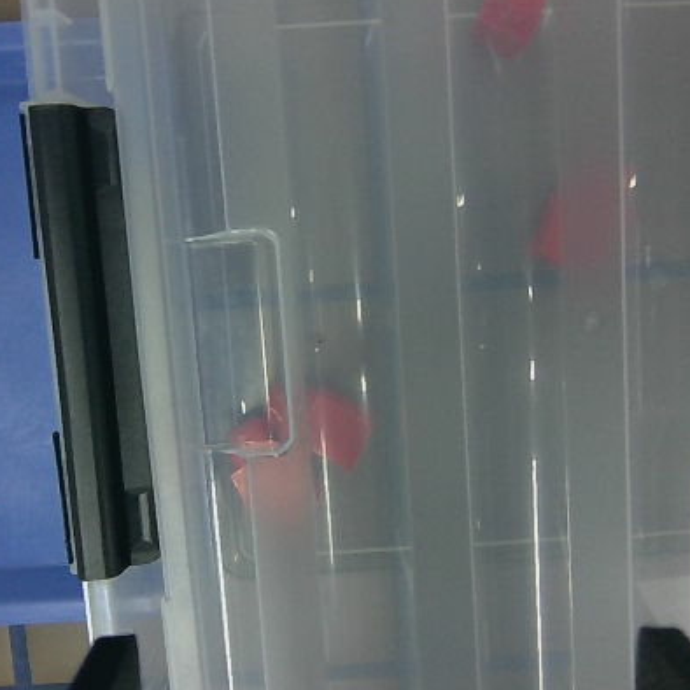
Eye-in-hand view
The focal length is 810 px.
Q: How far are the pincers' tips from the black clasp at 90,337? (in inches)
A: 6.6
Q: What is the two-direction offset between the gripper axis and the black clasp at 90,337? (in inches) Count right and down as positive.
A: -3.7, -2.0
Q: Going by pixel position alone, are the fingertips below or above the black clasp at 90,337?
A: below
